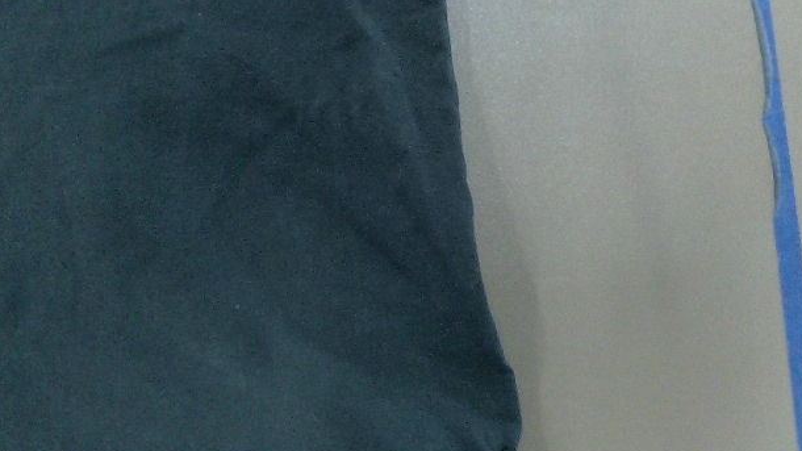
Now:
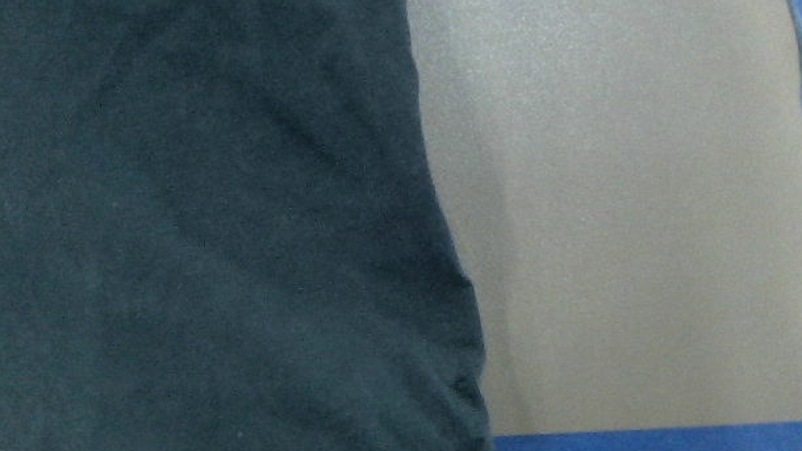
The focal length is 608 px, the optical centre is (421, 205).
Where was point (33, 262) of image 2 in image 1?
[166, 345]
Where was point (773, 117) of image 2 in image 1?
[749, 236]
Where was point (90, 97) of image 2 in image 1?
[206, 209]
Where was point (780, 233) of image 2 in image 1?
[750, 331]
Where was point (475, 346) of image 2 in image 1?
[514, 420]
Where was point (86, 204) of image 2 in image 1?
[207, 298]
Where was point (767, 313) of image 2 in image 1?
[737, 394]
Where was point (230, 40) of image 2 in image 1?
[320, 164]
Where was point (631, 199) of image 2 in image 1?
[636, 301]
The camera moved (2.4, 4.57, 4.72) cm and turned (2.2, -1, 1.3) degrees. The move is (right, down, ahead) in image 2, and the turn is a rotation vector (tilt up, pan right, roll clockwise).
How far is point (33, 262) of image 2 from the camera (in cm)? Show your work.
Same point in image 1: (166, 345)
Lens distortion: small
Without the rotation = (166, 345) rotated by (-2.2, 1, -1.3) degrees = (179, 374)
Shift in x = 179 − 33 = 146 px
Pixels from centre = 179 − 421 = -242 px
Depth = (focal length × move right − pixels from centre × move ahead) ÷ shift = (608 × 2.4 − (-242) × 4.72) ÷ 146 = (1459.2 − (-1142.24)) ÷ 146 = 2601.44 ÷ 146 = 17.8 cm
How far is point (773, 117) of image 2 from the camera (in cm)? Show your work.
Same point in image 1: (749, 236)
Lens distortion: small
Without the rotation = (749, 236) rotated by (-2.2, 1, -1.3) degrees = (765, 252)
Shift in y = 252 − 117 = 135 px
Pixels from centre = 252 − 205 = 47 px
Depth = (focal length × move down − pixels from centre × move ahead) ÷ shift = (608 × 4.57 − 47 × 4.72) ÷ 135 = (2778.56 − 221.84) ÷ 135 = 2556.72 ÷ 135 = 18.9 cm
